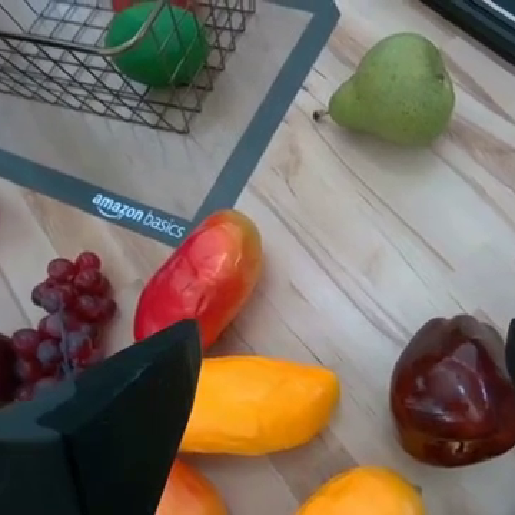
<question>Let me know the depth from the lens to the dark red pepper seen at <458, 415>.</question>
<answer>Roughly 237 millimetres</answer>
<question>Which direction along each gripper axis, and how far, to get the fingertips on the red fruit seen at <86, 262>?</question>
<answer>Left 178 millimetres, then down 66 millimetres, then forward 224 millimetres</answer>
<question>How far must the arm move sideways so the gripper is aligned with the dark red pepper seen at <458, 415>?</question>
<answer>Right 64 millimetres</answer>
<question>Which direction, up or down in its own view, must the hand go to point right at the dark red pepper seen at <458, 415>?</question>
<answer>Down</answer>
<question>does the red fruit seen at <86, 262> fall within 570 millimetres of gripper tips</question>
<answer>Yes</answer>
